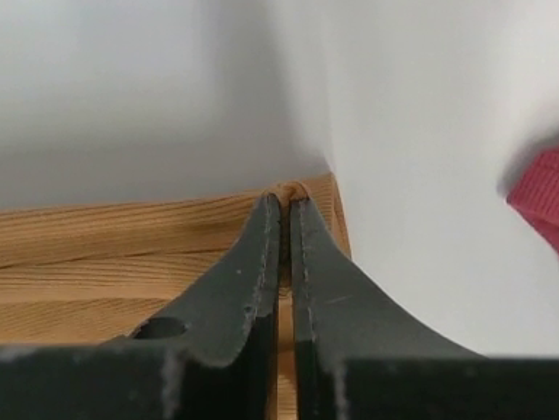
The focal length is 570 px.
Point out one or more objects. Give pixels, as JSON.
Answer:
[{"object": "mustard cloth", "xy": [315, 189]}]

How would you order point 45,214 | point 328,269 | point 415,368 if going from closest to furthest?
point 415,368, point 328,269, point 45,214

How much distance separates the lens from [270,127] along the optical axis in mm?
204

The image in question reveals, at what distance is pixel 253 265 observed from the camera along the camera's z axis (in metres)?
0.108

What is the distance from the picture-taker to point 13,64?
208mm

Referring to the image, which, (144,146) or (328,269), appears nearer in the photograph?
(328,269)

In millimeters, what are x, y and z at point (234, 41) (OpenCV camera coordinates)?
(-16, -59, 199)

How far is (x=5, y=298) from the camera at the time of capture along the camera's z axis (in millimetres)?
202

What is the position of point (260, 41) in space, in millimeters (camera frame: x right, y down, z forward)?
(-7, -58, 198)

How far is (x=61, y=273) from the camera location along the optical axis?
19.4 centimetres

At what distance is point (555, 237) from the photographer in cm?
19.5

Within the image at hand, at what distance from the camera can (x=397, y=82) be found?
19.7 centimetres

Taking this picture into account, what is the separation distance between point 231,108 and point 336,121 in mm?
37

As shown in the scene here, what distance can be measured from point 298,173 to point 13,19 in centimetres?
11.6

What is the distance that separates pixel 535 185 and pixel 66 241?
15.8 cm

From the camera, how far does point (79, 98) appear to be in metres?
0.208

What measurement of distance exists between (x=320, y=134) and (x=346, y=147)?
0.010m

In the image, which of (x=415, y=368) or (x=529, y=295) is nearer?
(x=415, y=368)
